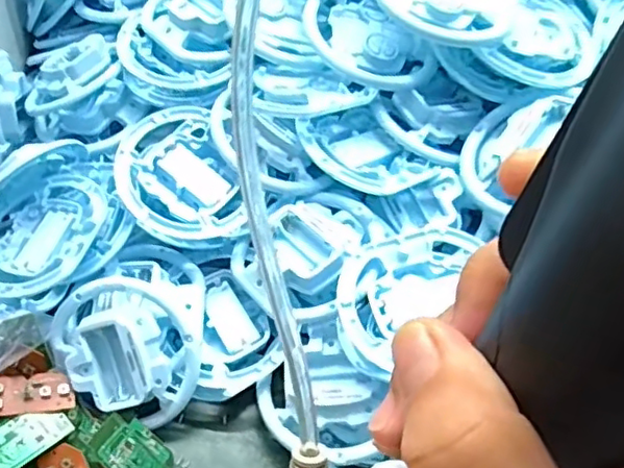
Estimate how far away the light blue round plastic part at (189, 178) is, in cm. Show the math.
Edges: (182, 106), (182, 248)
True size ≈ 10.3 cm
Apparent size = 248 - 106 = 142 px
Focal length ≈ 640 px
Distance from the camera = focal length × true size / apparent size = 640 × 10.3 / 142 = 46.4 cm
